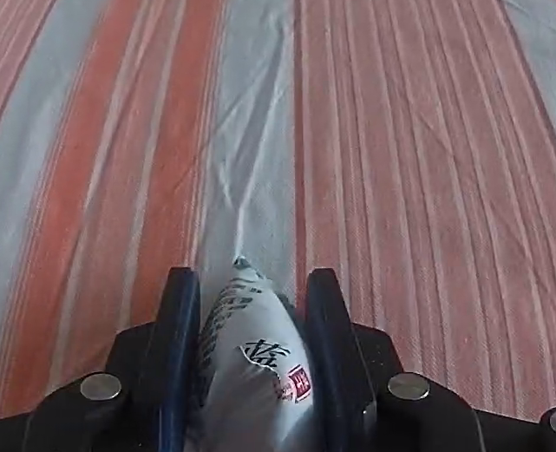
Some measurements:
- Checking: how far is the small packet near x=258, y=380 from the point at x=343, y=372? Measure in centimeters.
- Best guess: 1.4 centimetres.
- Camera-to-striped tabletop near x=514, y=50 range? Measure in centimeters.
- It's about 15.7 centimetres away.
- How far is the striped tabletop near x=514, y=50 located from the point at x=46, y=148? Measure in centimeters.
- ~15.3 centimetres
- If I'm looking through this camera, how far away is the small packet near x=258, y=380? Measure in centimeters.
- The depth is 8.6 centimetres.
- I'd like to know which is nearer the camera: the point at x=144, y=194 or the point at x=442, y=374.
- Closer: the point at x=442, y=374
